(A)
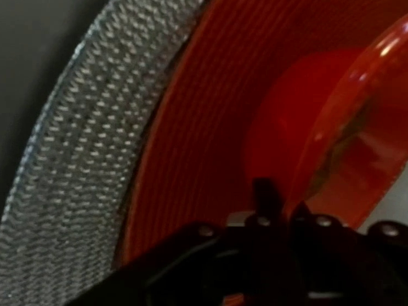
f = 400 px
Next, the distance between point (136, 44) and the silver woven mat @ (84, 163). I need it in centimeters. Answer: 4.3 cm
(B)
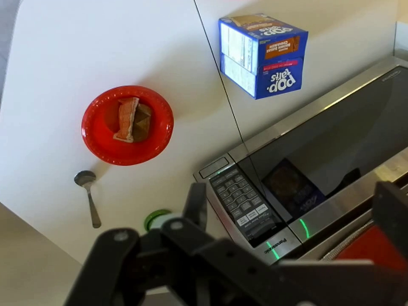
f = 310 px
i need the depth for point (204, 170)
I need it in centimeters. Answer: 66.2 cm
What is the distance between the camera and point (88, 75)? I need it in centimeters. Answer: 51.6 cm
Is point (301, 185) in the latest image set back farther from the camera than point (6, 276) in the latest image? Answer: no
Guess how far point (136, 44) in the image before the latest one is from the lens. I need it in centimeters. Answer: 12.9 cm
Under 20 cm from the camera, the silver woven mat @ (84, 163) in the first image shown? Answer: yes
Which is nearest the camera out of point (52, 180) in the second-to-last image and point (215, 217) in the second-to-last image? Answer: point (52, 180) in the second-to-last image
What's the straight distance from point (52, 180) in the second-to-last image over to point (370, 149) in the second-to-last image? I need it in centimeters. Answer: 18.9 cm
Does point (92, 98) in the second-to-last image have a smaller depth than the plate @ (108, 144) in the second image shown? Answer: yes
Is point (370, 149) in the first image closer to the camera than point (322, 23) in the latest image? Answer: yes
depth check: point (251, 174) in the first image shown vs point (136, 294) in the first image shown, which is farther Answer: point (251, 174) in the first image shown
